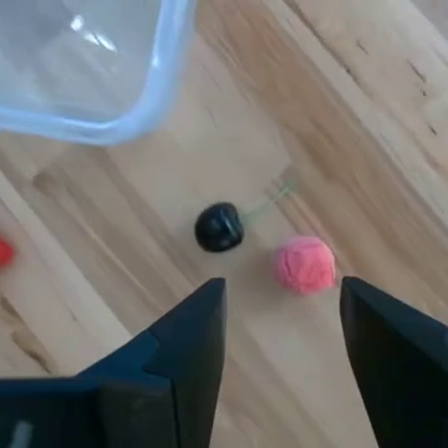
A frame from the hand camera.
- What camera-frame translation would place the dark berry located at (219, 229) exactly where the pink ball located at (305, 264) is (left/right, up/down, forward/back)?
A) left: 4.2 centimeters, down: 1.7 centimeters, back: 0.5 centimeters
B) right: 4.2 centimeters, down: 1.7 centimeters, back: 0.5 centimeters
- B)
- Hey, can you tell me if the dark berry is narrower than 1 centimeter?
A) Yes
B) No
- B)
